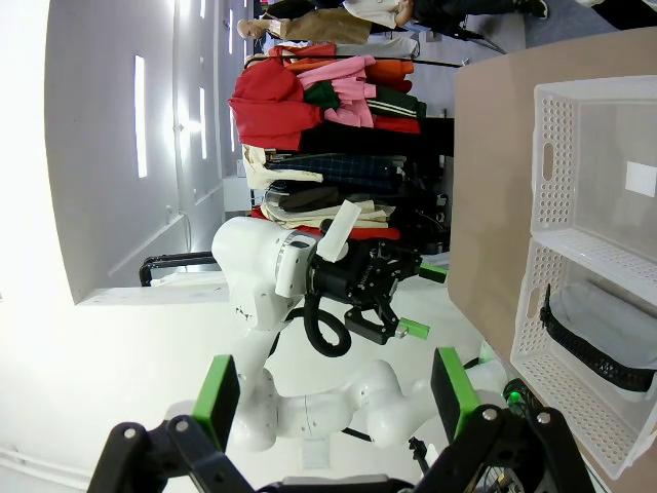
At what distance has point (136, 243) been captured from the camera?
105.52 inches

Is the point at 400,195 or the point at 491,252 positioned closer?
the point at 491,252

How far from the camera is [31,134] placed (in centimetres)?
144.9

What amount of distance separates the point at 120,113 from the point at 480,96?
2587mm

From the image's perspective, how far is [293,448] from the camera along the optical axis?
212.6cm

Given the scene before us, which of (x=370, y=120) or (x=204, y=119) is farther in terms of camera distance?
(x=204, y=119)

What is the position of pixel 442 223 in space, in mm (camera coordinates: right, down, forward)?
(921, -238, 2921)

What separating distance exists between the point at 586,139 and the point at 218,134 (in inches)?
212.23

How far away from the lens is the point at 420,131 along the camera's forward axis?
1.765 metres

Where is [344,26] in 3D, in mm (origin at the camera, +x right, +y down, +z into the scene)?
(111, -1678, 2409)

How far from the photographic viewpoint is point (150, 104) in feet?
9.398

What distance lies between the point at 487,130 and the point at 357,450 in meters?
2.112

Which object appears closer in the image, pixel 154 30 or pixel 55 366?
pixel 55 366

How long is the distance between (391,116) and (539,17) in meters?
0.966

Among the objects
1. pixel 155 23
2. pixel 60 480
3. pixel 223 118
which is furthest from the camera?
pixel 223 118

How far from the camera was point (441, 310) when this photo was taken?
1983 millimetres

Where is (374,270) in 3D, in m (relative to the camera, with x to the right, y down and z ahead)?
(0.057, 0.023, 0.468)

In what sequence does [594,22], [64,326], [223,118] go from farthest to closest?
1. [223,118]
2. [64,326]
3. [594,22]

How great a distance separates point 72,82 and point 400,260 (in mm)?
2237

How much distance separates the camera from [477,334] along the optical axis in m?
2.079

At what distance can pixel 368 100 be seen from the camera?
1641 mm

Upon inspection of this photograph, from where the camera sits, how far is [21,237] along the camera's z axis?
1.592m

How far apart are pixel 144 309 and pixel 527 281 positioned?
1.828 m
